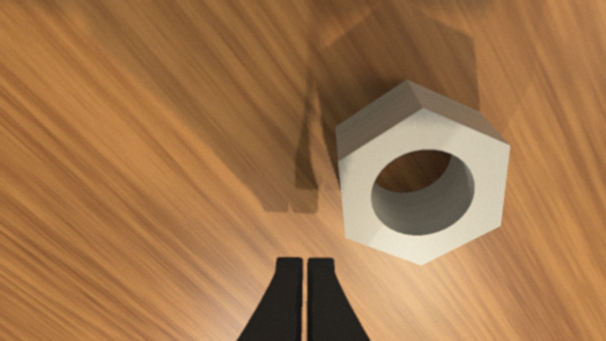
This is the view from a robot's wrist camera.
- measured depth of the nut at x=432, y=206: 0.118 metres.
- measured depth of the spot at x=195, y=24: 0.106 metres.
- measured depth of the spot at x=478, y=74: 0.109 metres.
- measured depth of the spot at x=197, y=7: 0.104 metres.
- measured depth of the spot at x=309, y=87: 0.112 metres.
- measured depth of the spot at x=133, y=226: 0.137 metres.
